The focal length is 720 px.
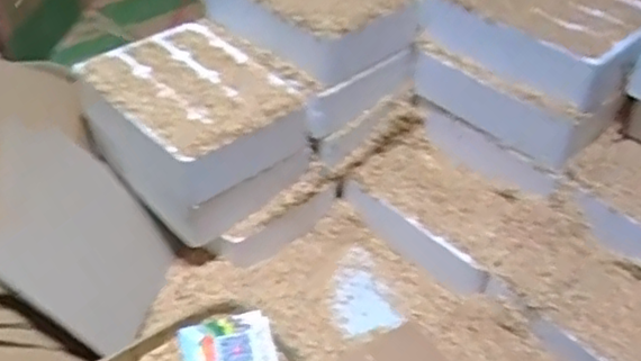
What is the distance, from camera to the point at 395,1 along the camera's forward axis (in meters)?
0.866

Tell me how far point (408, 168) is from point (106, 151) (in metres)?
0.401

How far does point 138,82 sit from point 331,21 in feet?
0.780

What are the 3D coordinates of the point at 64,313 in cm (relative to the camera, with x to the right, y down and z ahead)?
(-26.8, 13.9, 75.4)

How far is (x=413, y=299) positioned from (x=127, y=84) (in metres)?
0.440

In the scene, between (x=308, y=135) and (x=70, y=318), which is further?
(x=308, y=135)

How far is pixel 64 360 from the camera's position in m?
0.737

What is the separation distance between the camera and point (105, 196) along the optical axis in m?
0.881

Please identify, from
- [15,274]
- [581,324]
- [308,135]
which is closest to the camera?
[15,274]

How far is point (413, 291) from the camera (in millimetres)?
924

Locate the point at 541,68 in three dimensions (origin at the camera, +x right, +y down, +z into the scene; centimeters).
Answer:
(28.1, -14.3, 91.9)

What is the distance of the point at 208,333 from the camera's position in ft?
2.448

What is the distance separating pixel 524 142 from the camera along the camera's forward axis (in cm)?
94.1

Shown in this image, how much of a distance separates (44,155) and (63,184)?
0.040 m

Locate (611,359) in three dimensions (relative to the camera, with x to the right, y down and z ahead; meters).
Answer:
(0.314, 0.193, 0.786)

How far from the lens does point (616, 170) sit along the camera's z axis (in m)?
0.910

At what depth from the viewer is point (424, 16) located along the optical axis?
956mm

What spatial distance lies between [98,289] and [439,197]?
44.6cm

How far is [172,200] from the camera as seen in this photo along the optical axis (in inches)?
32.71

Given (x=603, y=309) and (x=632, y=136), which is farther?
(x=632, y=136)

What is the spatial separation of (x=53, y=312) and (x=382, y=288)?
404mm

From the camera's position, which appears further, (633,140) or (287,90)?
(633,140)

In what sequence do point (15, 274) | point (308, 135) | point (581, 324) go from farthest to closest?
1. point (308, 135)
2. point (581, 324)
3. point (15, 274)
